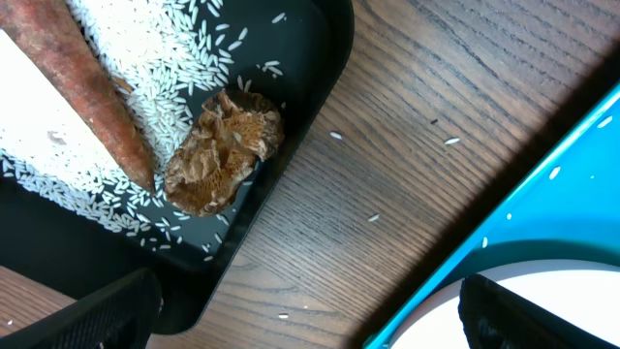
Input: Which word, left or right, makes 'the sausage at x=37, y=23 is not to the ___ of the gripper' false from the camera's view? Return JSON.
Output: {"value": "left"}
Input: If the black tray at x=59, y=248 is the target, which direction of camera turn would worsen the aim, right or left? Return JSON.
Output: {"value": "right"}
